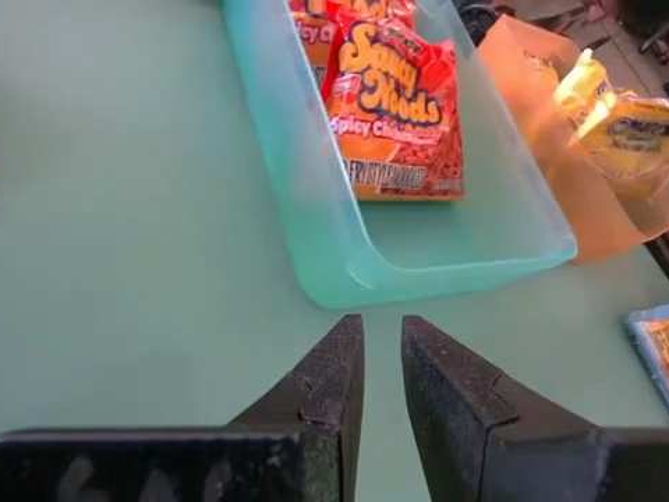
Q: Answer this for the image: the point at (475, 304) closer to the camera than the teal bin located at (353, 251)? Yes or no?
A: no
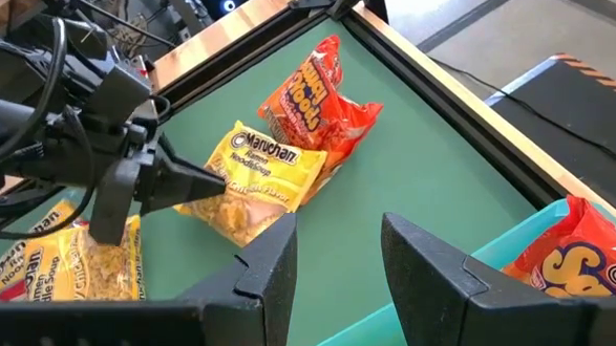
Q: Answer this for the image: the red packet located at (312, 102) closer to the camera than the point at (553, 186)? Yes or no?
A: no
